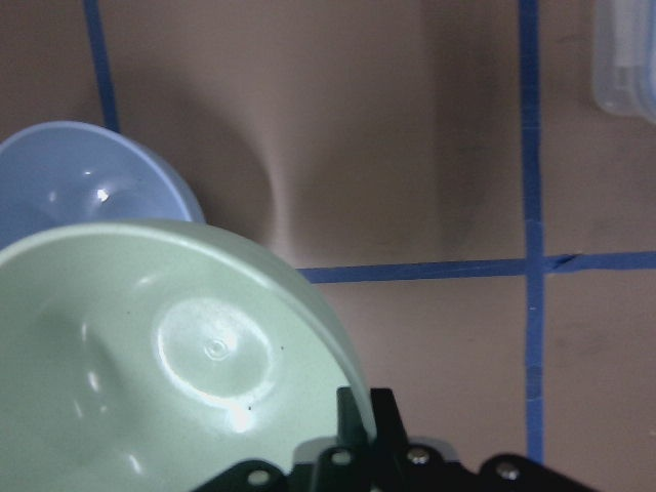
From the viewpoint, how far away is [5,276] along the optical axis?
0.420 ft

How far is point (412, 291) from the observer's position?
286 mm

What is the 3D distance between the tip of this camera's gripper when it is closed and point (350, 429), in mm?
33

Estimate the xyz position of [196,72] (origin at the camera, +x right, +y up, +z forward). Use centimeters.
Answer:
(-7.8, 10.3, 27.8)

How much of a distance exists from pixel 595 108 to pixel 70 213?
30.2cm

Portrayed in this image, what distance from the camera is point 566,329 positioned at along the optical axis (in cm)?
27.6

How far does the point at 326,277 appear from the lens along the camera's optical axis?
0.957ft

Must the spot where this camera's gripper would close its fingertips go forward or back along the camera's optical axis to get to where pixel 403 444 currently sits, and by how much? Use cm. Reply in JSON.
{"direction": "back", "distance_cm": 3.8}

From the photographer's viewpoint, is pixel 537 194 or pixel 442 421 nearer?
pixel 537 194

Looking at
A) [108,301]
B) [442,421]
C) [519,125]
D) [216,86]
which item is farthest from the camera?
[442,421]

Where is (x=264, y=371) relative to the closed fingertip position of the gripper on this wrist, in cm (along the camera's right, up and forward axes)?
(-3.7, 1.1, 2.0)

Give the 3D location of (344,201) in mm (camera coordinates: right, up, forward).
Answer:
(9, 27, 280)

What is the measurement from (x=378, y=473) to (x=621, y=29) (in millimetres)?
248

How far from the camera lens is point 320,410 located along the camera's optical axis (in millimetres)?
167

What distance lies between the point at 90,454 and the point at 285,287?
0.11 metres

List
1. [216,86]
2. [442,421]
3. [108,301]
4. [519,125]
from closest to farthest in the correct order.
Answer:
[108,301]
[519,125]
[216,86]
[442,421]

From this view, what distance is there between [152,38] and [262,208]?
11.8 cm

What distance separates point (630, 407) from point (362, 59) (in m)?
0.26

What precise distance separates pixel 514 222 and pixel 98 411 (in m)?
0.22

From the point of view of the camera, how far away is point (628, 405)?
28.0 cm

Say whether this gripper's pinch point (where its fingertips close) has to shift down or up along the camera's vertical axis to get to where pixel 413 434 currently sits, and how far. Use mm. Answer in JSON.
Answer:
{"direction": "down", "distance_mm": 62}

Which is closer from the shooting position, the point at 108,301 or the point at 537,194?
the point at 108,301

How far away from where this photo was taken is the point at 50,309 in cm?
15.2

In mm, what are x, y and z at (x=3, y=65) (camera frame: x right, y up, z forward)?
(-205, 115, 298)

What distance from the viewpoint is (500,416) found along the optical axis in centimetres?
29.4

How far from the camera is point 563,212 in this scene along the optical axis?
0.26 m

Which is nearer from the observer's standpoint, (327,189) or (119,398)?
(119,398)
